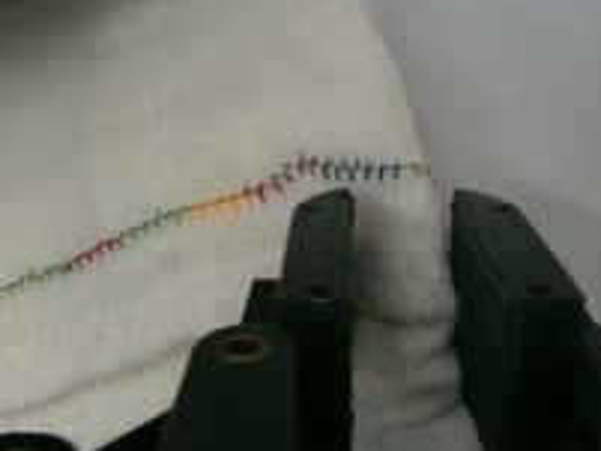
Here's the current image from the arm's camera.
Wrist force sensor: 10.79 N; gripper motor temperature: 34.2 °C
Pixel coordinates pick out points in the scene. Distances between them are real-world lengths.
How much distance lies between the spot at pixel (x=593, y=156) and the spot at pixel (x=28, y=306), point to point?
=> 10.1 cm or so.
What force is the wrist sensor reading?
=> 10.79 N
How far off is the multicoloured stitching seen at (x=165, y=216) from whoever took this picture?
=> The camera is 10.7 cm from the multicoloured stitching seen at (x=165, y=216).
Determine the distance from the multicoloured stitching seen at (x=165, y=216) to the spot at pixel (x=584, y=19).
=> Close to 9.0 cm.
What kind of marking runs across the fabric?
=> A line of multicoloured stitching
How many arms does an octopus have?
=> Eight
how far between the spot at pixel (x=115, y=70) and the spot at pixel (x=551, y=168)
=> Looks like 9.4 cm.
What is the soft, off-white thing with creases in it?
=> It is a piece of white cloth, possibly a towel.
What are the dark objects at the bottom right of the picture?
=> Gripper fingers
